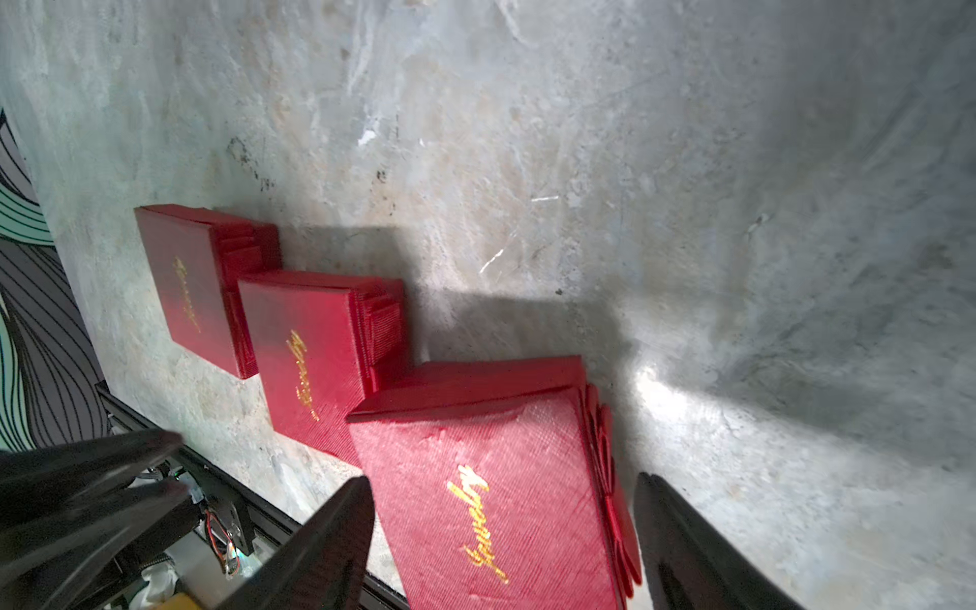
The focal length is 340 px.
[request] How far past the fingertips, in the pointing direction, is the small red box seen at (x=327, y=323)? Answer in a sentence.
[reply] Ignoring sideways offset, the small red box seen at (x=327, y=323) is ahead of the fingertips along the gripper's axis by 6.6 cm.
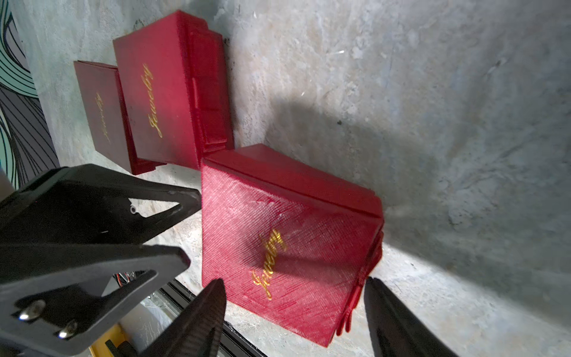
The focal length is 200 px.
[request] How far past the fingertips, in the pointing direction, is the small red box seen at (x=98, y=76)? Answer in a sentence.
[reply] Ignoring sideways offset, the small red box seen at (x=98, y=76) is ahead of the fingertips along the gripper's axis by 12.9 cm.
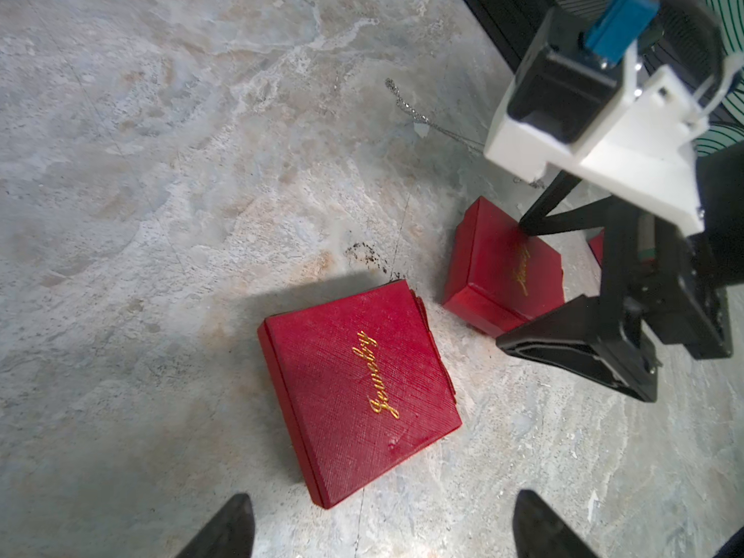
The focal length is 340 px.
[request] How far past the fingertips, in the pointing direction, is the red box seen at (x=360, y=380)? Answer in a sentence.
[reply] Ignoring sideways offset, the red box seen at (x=360, y=380) is ahead of the fingertips along the gripper's axis by 7.5 cm.
